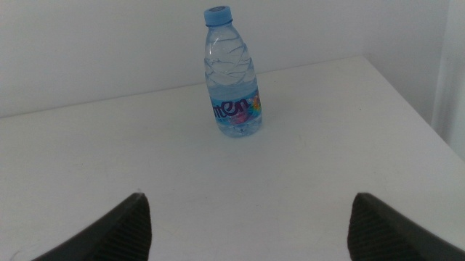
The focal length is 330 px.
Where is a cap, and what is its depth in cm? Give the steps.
Location: (216, 14)
Edge pixels: (205, 18), (230, 13)
Size in the image = √((230 − 205)² + (18 − 13)²) = 25 px
Physical size ≈ 3.0 cm
Depth = focal length × physical size ÷ size in the image = 330 × 3.0 ÷ 25 = 39.6 cm
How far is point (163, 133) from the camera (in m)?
0.507
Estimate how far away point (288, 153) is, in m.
0.411
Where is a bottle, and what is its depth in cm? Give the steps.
Location: (229, 72)
Edge pixels: (205, 77), (253, 66)
Size in the image = √((253 − 205)² + (77 − 66)²) = 49 px
Physical size ≈ 6.2 cm
Depth = focal length × physical size ÷ size in the image = 330 × 6.2 ÷ 49 = 41.8 cm
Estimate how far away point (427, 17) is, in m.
0.596
